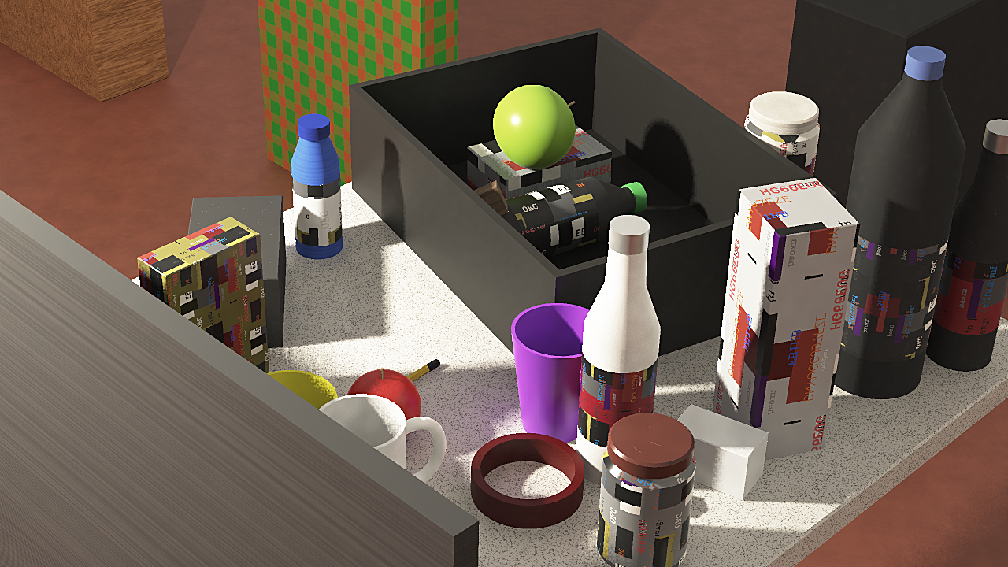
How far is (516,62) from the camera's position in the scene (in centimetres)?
177.6

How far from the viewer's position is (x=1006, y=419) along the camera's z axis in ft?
9.82

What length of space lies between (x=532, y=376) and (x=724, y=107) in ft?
8.84

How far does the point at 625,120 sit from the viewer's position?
180.8 cm

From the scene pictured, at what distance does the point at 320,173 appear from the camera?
62.67 inches

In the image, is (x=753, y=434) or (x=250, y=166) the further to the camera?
(x=250, y=166)

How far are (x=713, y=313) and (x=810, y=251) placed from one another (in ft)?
0.81

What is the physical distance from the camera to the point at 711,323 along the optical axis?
1.53 meters

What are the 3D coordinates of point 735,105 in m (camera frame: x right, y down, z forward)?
(0.546, -0.420, 3.983)

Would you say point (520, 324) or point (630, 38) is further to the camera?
point (630, 38)

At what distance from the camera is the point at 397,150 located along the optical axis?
5.345 ft

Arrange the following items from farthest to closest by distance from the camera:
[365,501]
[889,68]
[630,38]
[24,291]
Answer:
[630,38]
[889,68]
[24,291]
[365,501]

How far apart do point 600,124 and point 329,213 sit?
0.38m

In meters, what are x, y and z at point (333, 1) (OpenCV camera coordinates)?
(-0.336, -0.556, 3.319)

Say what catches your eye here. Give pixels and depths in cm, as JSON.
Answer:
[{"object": "cup", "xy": [550, 374], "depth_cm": 136.3}]

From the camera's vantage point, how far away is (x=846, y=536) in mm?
2723

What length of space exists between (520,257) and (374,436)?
225 mm

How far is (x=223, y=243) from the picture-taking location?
134.4cm
